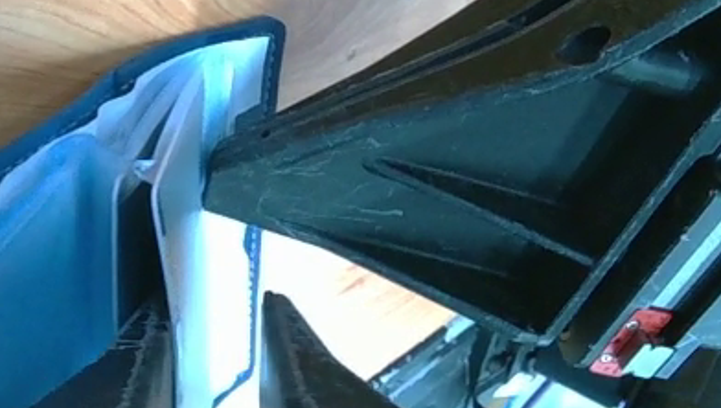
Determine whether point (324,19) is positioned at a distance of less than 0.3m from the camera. yep
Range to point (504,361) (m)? 0.463m
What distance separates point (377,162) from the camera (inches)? 6.4in
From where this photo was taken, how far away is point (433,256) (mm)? 180mm
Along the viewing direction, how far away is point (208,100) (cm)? 16.5cm
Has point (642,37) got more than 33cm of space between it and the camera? nope
